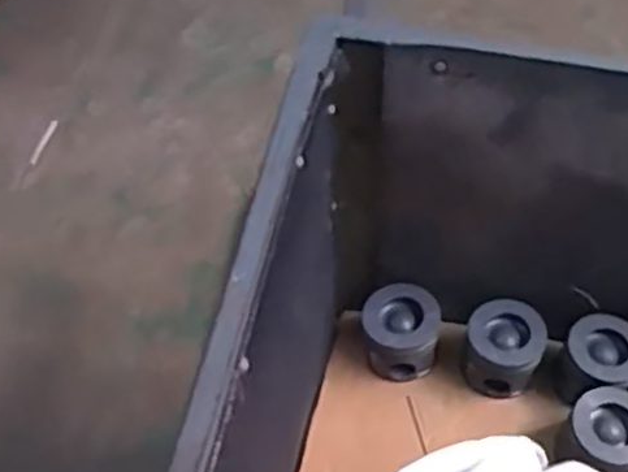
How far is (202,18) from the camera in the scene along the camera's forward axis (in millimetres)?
1707

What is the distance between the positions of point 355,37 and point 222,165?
841mm

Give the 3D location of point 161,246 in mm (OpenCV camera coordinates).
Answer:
(-248, 21, 1431)

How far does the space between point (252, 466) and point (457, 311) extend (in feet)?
0.99

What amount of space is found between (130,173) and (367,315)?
27.80 inches

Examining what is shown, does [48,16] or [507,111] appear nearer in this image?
[507,111]

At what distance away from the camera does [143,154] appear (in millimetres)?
1462

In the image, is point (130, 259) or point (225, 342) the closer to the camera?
point (225, 342)

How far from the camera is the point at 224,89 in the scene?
1688 millimetres

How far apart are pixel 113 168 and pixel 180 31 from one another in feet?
1.19

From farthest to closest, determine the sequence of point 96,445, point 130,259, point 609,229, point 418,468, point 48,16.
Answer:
point 48,16, point 130,259, point 96,445, point 609,229, point 418,468

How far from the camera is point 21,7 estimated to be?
6.040ft

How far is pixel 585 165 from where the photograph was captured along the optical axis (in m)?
0.75

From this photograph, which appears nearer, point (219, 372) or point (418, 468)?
point (418, 468)

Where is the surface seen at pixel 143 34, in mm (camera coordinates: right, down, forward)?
(-327, -388, 1749)

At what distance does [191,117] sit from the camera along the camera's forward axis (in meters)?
1.56

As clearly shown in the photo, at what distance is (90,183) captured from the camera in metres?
1.47

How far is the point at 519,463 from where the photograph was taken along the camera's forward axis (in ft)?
0.99

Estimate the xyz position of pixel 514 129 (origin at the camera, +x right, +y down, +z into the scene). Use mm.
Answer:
(177, -93, 738)

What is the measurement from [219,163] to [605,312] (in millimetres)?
830

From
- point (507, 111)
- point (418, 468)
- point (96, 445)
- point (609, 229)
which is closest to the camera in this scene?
point (418, 468)

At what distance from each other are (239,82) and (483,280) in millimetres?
905

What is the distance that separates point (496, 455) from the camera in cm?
30.8
